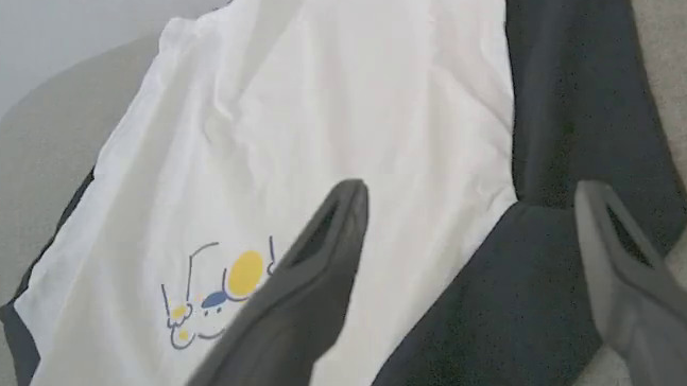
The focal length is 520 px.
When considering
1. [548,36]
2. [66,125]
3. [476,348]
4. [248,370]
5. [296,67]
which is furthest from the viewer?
[66,125]

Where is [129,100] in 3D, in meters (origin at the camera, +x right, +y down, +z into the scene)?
(-0.183, -0.083, 0.507)

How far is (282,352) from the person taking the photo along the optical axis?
0.255ft

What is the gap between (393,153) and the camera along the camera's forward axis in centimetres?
27.6

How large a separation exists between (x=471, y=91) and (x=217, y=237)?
0.534ft

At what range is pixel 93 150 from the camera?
0.478m

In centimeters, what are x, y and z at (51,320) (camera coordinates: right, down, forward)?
(-16.6, 7.3, 36.2)

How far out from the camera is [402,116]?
285mm

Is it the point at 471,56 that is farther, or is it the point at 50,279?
the point at 50,279

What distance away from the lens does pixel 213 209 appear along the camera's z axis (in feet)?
1.091

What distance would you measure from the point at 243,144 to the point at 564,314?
0.231m

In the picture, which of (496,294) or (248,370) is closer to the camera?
(248,370)

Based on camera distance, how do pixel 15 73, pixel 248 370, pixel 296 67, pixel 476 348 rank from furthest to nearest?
pixel 15 73, pixel 296 67, pixel 476 348, pixel 248 370

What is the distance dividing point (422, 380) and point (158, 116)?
29.7cm

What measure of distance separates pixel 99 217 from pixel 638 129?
337 millimetres

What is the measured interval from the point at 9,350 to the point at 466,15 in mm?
350

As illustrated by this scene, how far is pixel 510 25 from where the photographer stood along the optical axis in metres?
0.264

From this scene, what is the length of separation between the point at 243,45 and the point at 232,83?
0.042 meters

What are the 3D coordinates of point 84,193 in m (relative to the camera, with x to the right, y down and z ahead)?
(-0.180, -0.002, 0.427)

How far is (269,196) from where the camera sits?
31.3 centimetres

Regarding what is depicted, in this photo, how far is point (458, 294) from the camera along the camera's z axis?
207mm

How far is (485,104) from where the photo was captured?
0.830 ft

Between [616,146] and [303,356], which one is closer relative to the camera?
[303,356]
